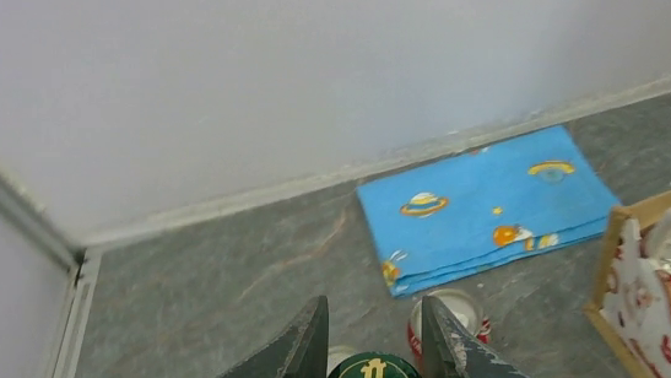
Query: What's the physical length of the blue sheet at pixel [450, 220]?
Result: 28.5 cm
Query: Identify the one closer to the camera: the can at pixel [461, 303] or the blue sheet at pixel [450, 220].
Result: the can
